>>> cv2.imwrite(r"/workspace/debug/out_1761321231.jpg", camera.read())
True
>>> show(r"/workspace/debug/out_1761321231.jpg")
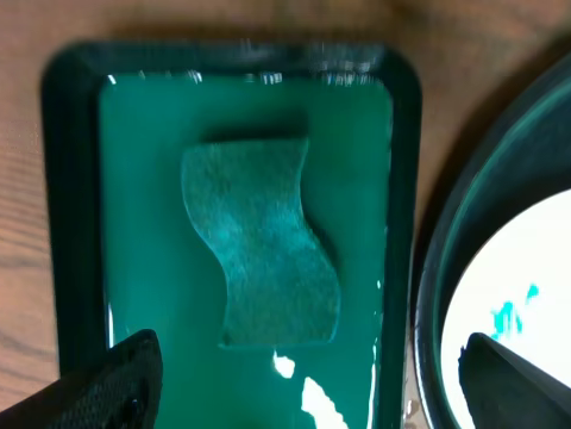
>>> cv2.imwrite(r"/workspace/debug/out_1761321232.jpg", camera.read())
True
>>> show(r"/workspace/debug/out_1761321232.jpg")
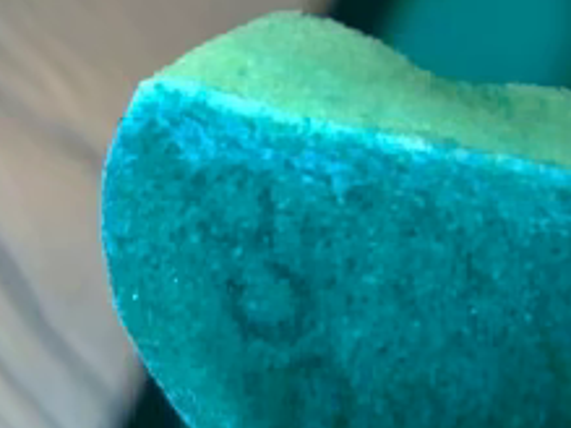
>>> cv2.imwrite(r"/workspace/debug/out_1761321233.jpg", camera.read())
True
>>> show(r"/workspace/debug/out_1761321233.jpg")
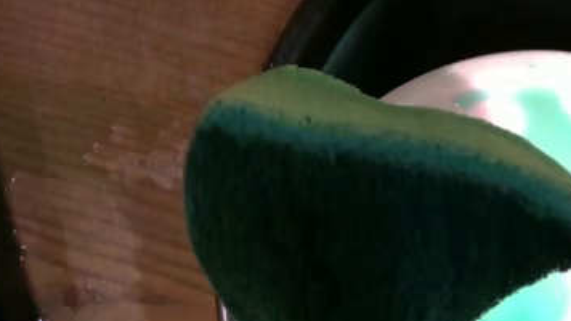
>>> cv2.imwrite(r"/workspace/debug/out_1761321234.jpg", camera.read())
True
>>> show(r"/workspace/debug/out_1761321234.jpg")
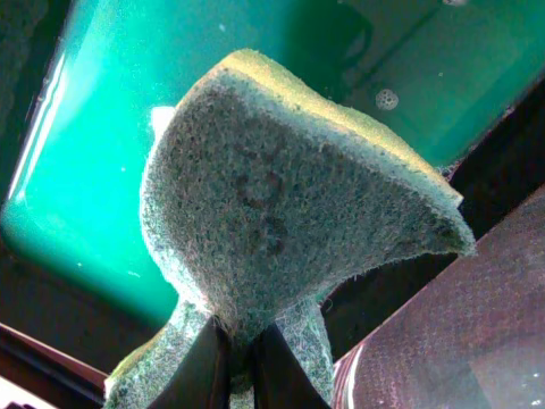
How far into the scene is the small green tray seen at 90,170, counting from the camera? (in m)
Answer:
0.182
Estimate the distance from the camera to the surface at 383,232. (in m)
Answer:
0.085
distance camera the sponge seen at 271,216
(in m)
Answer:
0.080
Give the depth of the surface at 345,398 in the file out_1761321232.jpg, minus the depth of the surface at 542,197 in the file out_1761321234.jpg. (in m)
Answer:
-0.098
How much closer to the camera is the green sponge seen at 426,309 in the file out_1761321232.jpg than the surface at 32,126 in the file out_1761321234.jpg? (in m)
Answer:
0.091
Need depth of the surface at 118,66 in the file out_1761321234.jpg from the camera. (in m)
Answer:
0.159
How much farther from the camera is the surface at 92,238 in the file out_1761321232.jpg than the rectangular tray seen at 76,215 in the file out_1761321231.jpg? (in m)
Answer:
0.055
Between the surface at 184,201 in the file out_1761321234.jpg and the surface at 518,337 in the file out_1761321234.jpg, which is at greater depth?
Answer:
surface at 518,337 in the file out_1761321234.jpg
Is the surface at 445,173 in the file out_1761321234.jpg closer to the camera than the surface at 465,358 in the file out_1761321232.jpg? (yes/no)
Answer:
no
